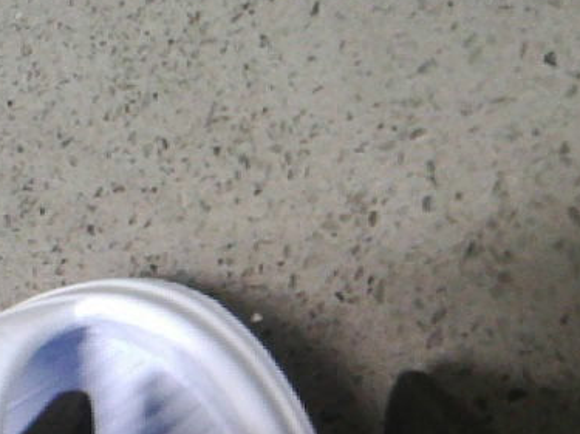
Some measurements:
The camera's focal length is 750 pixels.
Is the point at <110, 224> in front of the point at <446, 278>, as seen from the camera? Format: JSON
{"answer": false}
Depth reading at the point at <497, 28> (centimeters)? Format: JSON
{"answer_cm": 15.0}
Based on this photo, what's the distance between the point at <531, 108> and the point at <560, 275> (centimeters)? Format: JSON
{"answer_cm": 3.2}
